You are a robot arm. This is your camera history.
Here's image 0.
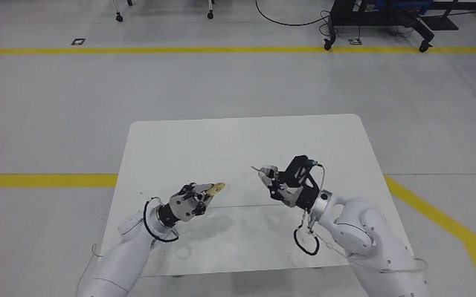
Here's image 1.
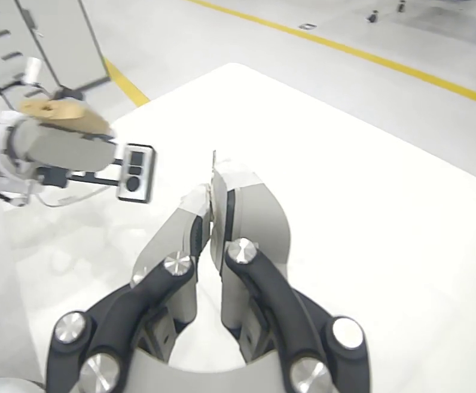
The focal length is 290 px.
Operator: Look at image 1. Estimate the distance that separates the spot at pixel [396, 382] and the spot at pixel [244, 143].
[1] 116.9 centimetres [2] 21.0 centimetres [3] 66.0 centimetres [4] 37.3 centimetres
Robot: 4
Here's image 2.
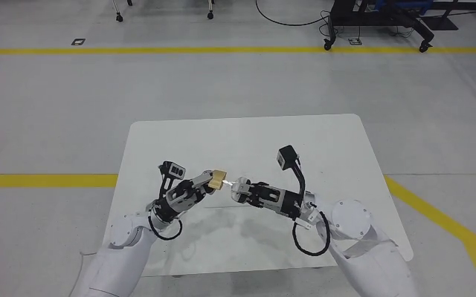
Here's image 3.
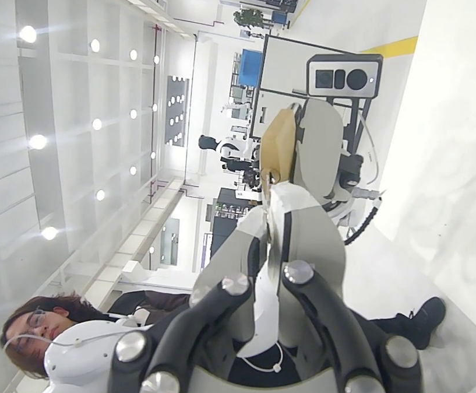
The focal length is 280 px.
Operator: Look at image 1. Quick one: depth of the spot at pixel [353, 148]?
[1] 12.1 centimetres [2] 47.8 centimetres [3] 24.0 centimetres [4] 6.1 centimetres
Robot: 2
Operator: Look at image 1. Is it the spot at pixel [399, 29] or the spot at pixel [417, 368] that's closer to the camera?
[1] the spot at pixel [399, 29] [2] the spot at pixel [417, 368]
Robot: 2
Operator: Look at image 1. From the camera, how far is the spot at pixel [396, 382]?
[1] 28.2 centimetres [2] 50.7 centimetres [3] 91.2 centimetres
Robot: 1
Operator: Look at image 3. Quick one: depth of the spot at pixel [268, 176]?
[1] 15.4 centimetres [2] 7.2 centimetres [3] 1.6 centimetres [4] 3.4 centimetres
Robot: 1
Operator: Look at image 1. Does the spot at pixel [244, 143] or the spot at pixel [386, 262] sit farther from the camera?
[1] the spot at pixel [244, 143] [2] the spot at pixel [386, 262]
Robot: 1
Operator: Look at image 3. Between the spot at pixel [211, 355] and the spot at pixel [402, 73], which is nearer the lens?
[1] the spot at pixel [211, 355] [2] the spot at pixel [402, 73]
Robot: 1
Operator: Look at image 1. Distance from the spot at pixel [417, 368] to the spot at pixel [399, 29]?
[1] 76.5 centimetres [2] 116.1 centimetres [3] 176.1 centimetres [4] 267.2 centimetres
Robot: 4
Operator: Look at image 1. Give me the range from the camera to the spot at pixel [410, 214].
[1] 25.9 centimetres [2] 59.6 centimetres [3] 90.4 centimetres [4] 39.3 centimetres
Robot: 4
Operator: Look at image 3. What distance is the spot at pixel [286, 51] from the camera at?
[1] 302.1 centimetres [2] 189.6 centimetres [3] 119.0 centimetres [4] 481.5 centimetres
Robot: 2
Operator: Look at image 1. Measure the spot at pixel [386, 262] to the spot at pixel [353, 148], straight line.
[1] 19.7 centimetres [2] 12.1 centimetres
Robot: 1
